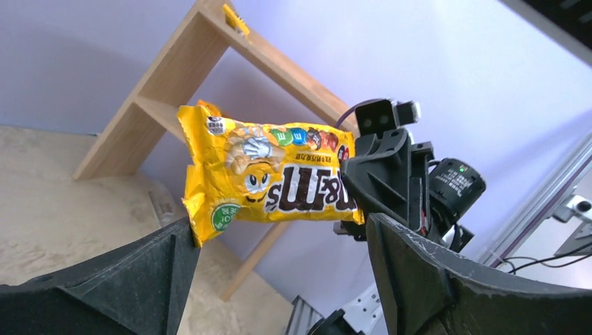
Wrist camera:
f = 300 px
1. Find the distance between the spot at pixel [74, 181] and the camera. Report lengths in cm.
59.1 cm
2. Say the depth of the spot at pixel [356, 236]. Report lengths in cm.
24.4 cm
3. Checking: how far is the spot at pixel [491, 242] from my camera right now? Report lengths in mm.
770 mm
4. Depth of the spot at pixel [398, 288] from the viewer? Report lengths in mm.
106 mm
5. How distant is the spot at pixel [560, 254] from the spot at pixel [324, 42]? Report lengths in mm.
743 mm
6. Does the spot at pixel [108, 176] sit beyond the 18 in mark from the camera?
yep
